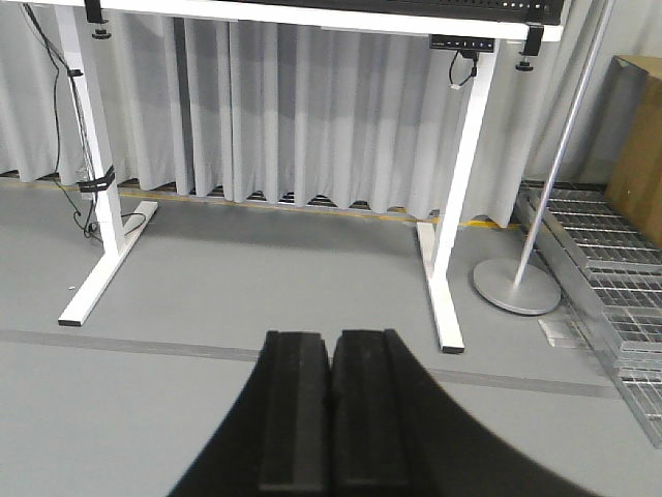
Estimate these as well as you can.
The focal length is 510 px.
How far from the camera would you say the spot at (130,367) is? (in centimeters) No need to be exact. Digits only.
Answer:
130
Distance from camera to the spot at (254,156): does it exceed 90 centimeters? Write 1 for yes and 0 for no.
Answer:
1
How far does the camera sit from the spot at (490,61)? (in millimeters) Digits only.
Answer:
1282
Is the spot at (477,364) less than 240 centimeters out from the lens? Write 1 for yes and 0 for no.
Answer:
1
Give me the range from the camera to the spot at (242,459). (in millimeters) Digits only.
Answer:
80
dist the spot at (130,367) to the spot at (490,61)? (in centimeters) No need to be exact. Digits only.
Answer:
119
